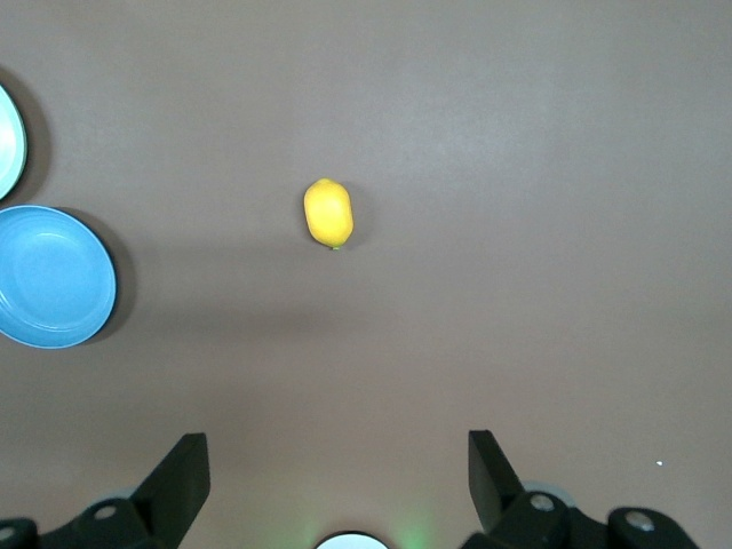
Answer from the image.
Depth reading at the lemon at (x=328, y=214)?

54.9 cm.

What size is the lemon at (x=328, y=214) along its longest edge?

9.0 cm.

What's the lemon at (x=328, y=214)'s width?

5.5 cm.

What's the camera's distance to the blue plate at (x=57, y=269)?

60.1 cm.

